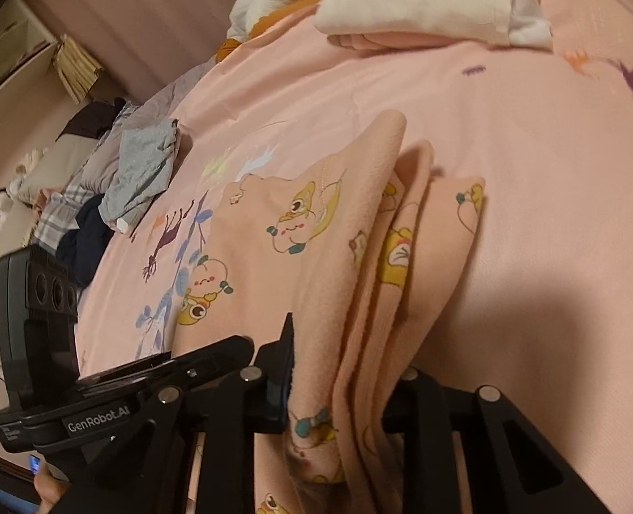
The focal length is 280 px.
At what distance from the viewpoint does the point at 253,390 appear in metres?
0.073

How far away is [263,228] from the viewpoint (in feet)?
0.583

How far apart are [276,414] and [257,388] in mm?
13

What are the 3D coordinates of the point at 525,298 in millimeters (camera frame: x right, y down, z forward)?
(89, 18, 91)

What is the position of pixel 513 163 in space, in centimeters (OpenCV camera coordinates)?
(11.1, -5.3, 11.9)

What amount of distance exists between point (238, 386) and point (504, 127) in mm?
198

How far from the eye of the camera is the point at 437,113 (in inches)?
6.76

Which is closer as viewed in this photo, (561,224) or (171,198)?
(561,224)

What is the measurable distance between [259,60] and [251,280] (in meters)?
0.413

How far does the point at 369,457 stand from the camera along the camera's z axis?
0.066 meters

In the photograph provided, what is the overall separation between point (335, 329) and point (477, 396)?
48mm

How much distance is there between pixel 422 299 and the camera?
8.9 cm

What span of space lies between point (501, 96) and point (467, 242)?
5.65 inches

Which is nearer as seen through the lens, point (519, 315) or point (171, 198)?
point (519, 315)

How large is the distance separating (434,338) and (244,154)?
303mm

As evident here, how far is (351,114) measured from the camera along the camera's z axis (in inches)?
9.20

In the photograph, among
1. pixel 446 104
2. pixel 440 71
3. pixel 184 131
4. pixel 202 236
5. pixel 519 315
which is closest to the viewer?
pixel 519 315

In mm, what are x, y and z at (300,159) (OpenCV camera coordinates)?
(-15, -89, 239)

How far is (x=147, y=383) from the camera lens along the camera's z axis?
0.092 m

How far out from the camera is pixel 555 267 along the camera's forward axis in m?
0.087

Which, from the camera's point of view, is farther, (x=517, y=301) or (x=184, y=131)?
(x=184, y=131)

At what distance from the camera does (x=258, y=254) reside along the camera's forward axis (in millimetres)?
170

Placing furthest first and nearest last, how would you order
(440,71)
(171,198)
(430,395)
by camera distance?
1. (171,198)
2. (440,71)
3. (430,395)
